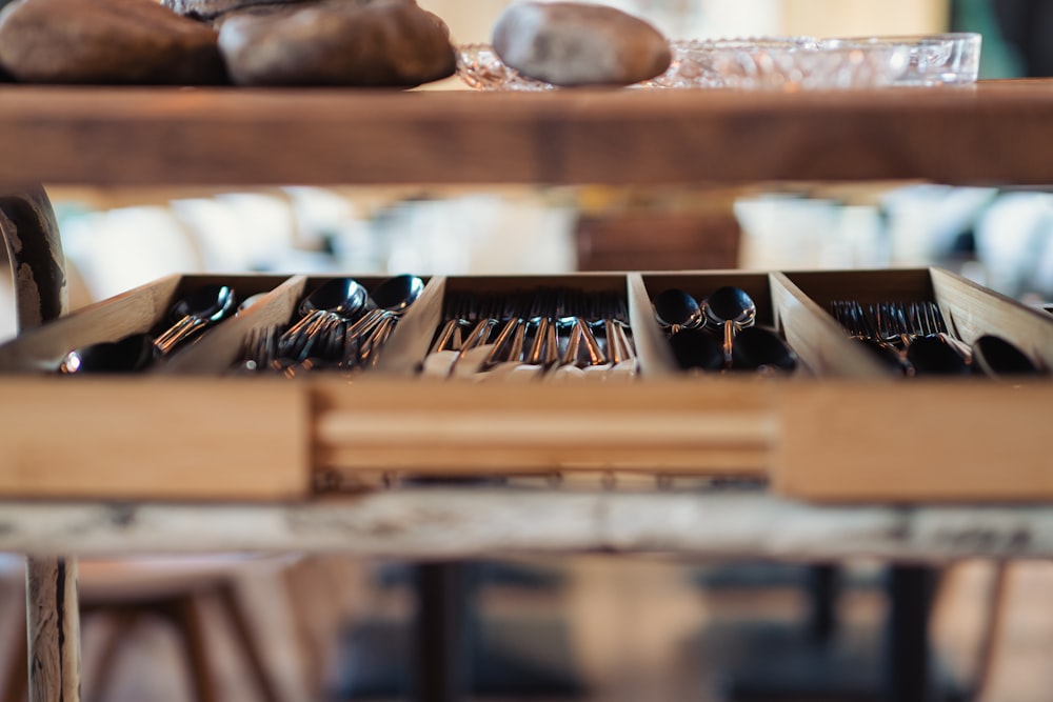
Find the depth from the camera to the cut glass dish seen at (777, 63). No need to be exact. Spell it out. Eighty-six centimetres.
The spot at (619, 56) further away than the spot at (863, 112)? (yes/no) Yes.
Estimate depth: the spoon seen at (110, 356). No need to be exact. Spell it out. Eighty-three centimetres.
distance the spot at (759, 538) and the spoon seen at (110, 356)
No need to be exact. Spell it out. Thirty-eight centimetres.
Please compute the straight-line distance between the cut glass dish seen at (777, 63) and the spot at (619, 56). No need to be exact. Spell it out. Thirteen centimetres.
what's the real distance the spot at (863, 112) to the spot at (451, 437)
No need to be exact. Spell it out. Twenty-four centimetres.
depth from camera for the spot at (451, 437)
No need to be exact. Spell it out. Sixty-nine centimetres.
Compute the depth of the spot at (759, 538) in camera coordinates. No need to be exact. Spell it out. Sixty-nine centimetres.
